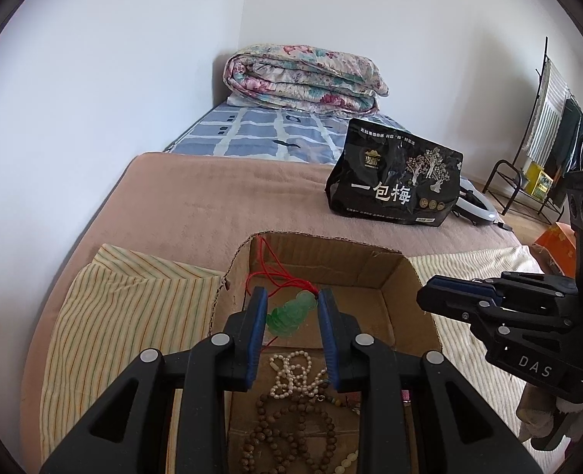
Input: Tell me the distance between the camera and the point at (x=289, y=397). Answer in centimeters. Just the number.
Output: 16.0
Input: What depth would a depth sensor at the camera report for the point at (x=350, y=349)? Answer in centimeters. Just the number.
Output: 7.7
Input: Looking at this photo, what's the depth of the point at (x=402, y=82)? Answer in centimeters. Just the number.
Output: 123.0
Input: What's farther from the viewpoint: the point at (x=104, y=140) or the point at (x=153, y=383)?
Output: point at (x=104, y=140)
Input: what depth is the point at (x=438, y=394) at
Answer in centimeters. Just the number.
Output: 4.8
